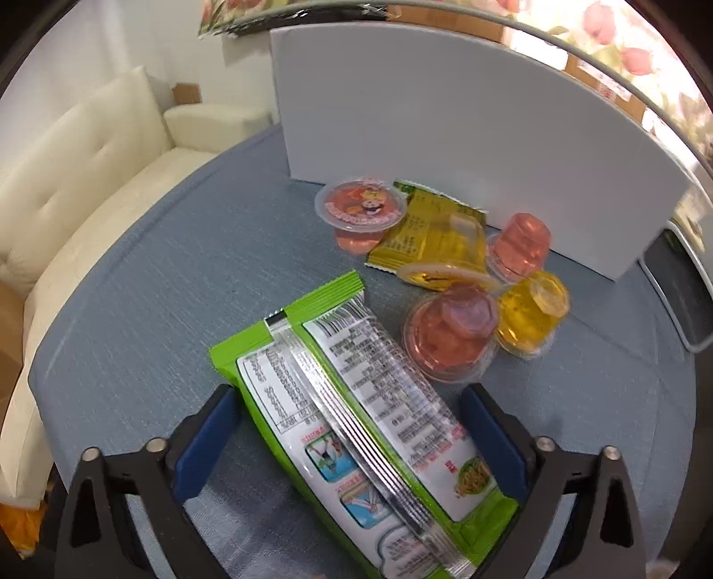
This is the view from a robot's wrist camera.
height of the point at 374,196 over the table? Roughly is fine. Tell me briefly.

It's 3 centimeters up.

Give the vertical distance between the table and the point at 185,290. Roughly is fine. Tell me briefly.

Its height is 0 centimeters.

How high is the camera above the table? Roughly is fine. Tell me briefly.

The camera is at 12 centimeters.

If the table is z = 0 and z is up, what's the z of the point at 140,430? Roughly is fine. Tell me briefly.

It's 0 centimeters up.

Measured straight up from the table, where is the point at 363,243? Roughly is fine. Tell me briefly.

It's 2 centimeters up.

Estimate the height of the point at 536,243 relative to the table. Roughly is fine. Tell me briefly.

Its height is 3 centimeters.

